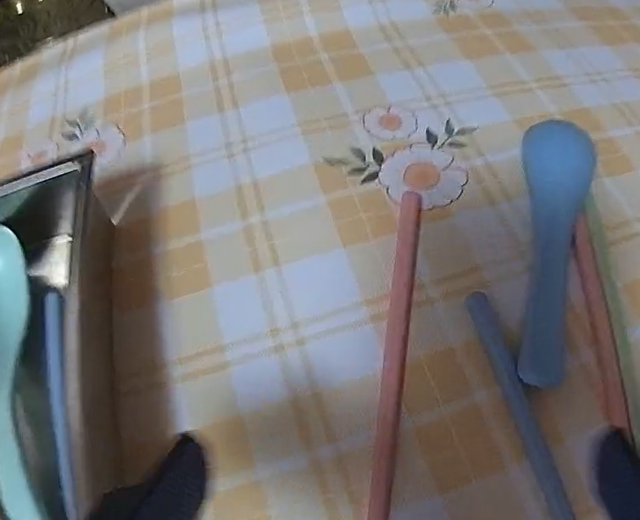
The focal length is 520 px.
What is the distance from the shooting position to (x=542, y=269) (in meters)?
0.20

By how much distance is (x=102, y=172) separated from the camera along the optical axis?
0.833 feet

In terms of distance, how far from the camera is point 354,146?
24.6cm

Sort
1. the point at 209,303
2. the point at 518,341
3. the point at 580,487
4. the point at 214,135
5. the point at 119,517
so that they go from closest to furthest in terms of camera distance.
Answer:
the point at 119,517, the point at 580,487, the point at 518,341, the point at 209,303, the point at 214,135

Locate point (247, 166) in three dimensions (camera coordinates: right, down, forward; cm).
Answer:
(-3.5, -4.4, 24.4)

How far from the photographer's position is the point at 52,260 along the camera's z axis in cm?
22.6

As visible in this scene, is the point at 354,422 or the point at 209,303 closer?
the point at 354,422

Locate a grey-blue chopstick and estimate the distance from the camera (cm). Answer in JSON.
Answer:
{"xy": [559, 515], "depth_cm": 14.6}

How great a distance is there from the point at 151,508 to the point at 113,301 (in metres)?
0.14

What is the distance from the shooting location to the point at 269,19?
0.996 feet

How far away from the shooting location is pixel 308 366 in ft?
0.62

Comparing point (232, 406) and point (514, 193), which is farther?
point (514, 193)

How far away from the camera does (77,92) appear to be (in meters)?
0.29

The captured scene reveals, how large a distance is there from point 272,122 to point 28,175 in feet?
0.40

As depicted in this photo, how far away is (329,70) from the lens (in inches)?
11.00

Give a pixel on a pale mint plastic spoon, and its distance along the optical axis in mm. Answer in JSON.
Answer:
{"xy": [0, 371], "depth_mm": 180}

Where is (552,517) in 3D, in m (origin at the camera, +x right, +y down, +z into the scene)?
(0.076, 0.087, 0.148)

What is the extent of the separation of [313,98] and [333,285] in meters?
0.11

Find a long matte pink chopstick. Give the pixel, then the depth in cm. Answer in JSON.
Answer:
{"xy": [386, 472], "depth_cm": 16.4}

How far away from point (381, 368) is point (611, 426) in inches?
3.50

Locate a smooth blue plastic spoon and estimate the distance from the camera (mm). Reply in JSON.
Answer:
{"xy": [551, 250], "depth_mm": 197}
